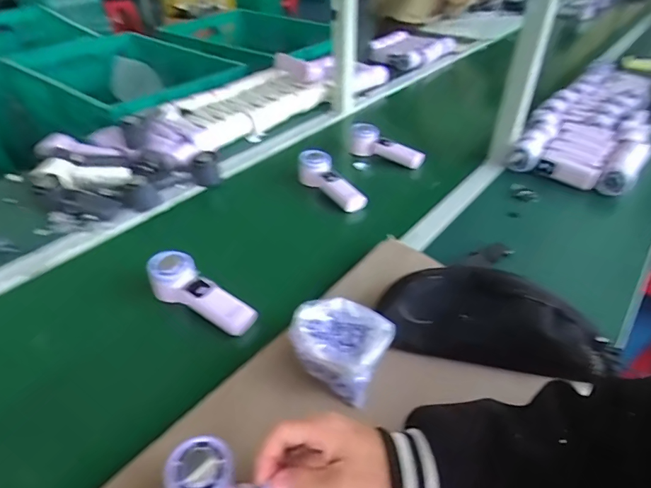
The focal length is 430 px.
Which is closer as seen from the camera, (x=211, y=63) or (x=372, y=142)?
(x=372, y=142)

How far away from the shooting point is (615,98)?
1130 mm

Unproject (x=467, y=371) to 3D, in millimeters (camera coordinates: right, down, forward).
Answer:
(176, 158, 533)

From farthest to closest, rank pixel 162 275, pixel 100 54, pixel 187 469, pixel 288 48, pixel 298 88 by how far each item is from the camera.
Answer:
pixel 288 48, pixel 100 54, pixel 298 88, pixel 162 275, pixel 187 469

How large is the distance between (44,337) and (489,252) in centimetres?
66.2

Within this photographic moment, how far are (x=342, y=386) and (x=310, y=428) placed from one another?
5.75 inches

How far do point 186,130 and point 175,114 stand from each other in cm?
7.1

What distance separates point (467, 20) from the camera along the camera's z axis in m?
1.84

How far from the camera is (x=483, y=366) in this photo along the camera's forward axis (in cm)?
52.8

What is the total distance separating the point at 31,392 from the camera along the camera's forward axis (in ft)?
1.75

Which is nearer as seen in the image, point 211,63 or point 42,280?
point 42,280

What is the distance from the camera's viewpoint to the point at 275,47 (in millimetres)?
1888

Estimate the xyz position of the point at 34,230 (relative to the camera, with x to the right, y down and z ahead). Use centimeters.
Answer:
(-50.4, -2.3, 74.4)

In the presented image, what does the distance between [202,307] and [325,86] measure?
0.80m

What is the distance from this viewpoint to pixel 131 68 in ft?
4.94

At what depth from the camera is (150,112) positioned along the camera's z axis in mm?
977

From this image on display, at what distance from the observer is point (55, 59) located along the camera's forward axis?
148.7 cm

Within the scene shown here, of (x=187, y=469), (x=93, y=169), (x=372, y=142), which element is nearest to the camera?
(x=187, y=469)

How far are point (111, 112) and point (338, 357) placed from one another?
911 mm

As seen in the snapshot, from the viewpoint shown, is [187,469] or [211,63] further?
[211,63]

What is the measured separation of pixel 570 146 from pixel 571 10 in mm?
1596

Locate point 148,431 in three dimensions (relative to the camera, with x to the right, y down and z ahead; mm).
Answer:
(-219, 234, 535)

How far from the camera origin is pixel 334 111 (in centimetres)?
113.4
